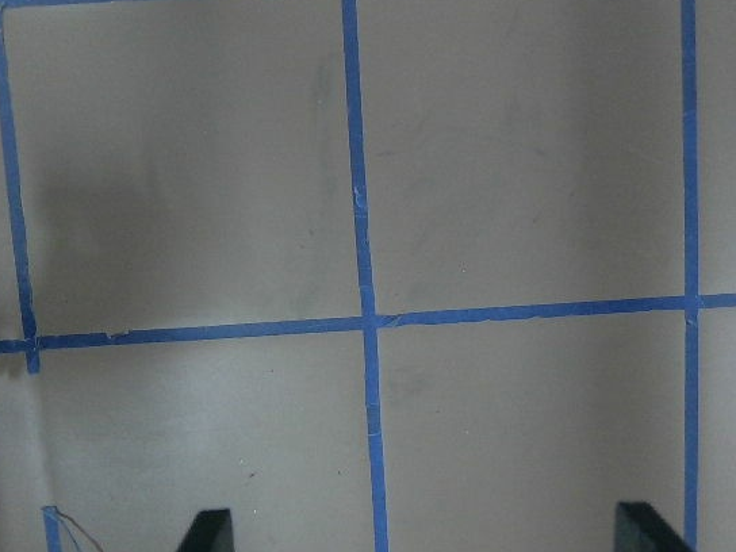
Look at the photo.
Guess how far the spot at (16, 0) is from the lens. Report lengths in inches.
17 inches
How far is the spot at (705, 391) located from the spot at (26, 382), in inches?
20 inches
How far does the camera sit from the spot at (532, 210), in inches?
18 inches
